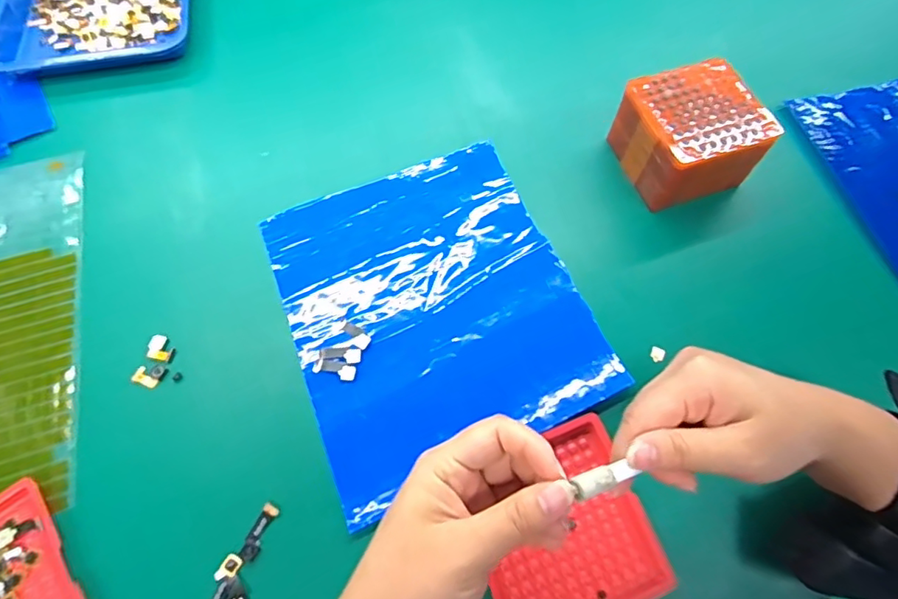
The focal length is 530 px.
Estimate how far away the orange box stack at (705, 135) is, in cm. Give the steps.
Endpoints: (617, 158), (770, 110)
Actual span ≈ 12.7 cm
Span in the image = √((770 − 617)² + (158 − 110)²) = 160 px
Depth = focal length × actual span ÷ span in the image = 530 × 12.7 ÷ 160 = 42.1 cm
